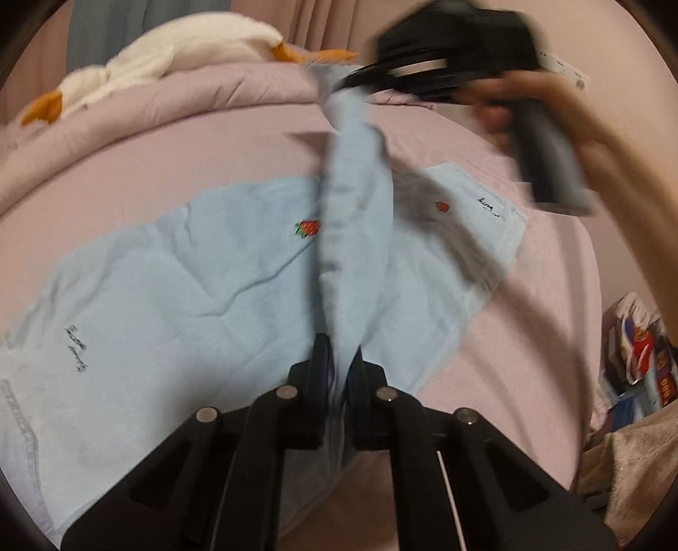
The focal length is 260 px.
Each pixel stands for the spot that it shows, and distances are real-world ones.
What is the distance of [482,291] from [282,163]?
0.281 metres

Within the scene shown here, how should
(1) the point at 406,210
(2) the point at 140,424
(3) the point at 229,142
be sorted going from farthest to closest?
(3) the point at 229,142 → (1) the point at 406,210 → (2) the point at 140,424

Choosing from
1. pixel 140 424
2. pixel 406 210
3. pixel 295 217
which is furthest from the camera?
pixel 406 210

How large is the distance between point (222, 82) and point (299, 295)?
46.7 centimetres

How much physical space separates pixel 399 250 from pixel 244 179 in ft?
0.661

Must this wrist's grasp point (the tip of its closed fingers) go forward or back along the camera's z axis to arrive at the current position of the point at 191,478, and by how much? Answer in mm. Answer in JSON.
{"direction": "back", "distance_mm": 92}

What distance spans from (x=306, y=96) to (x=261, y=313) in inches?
21.15

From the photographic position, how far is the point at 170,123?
1.134 ft

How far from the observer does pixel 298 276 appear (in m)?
0.170

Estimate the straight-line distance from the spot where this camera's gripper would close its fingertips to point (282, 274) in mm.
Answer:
64

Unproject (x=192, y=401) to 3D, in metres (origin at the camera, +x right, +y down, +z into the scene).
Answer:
(-0.076, 0.064, 0.108)

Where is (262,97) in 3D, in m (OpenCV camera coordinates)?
(-0.159, -0.369, 0.427)

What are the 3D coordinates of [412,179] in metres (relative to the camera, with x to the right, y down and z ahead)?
(0.091, -0.123, 0.302)

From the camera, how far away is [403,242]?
0.686 feet

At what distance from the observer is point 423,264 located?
0.197 metres

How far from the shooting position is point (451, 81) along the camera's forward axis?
125 millimetres

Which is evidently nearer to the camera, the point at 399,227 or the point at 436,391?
the point at 436,391

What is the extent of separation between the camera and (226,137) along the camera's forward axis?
0.340 metres

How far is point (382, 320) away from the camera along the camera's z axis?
15.8 cm

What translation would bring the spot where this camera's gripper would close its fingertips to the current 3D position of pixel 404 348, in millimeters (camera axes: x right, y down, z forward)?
(39, 8, 20)

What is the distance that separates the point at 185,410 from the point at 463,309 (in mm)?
194

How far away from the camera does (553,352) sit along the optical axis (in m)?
0.198

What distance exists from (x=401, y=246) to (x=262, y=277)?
0.111m

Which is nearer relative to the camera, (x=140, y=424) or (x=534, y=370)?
(x=140, y=424)

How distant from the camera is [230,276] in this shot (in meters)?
0.157

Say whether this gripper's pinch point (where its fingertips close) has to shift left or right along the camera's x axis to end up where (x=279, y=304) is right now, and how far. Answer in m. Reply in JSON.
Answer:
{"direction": "left", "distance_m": 0.036}

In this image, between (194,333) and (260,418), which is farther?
(194,333)
